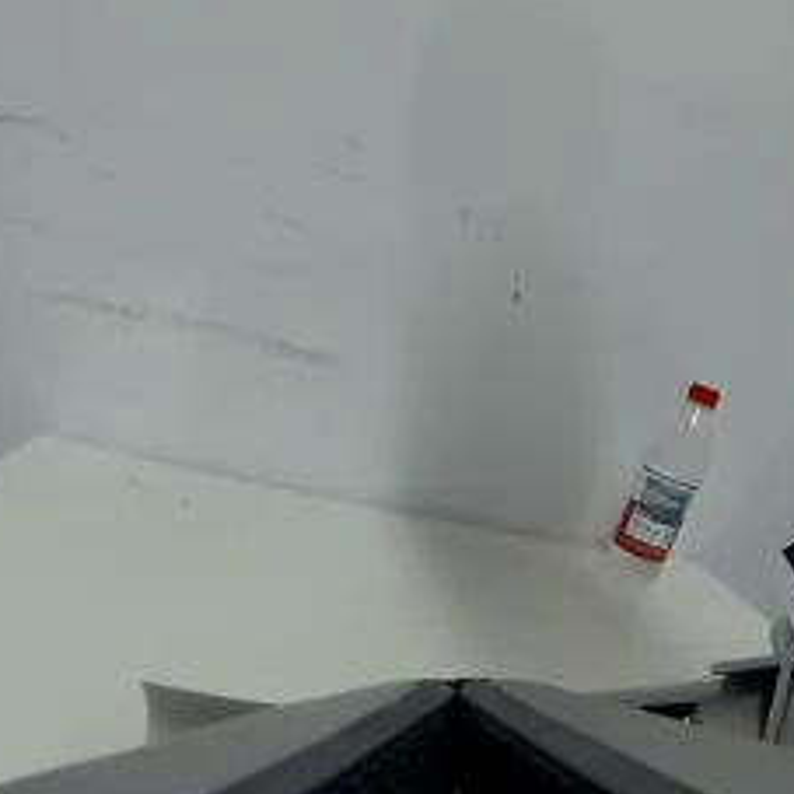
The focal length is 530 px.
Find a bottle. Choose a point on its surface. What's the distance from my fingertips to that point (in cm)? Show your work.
Where the fingertips would meet: at (490, 649), depth ≈ 11.0 cm
Bottle: at (673, 473), depth ≈ 52.9 cm
Ahead = object depth − fingertip depth = 52.9 − 11.0 = 41.9 cm
Right of the fingertips ≈ 22.2 cm
Down from the fingertips ≈ 1.7 cm
Total distance = √(ahead² + right² + down²) = √(41.9² + 22.2² + 1.7²) = 47.4 cm
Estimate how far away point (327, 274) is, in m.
0.506
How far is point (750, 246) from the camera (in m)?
0.620
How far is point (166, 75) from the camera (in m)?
0.425
